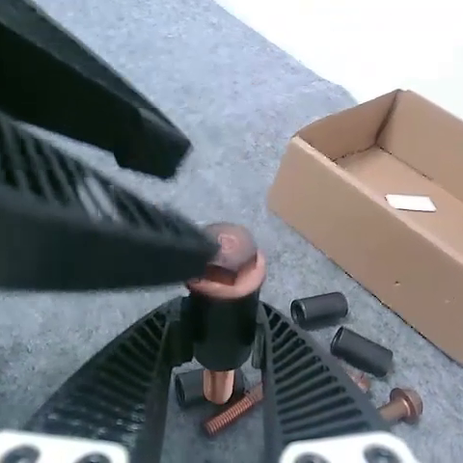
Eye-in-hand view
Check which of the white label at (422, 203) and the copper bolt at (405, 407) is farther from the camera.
The white label.
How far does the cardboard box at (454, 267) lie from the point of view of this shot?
25.9 cm.
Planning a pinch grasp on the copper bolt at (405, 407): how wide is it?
2.2 cm.
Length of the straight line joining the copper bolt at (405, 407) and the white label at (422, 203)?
21.6 cm.
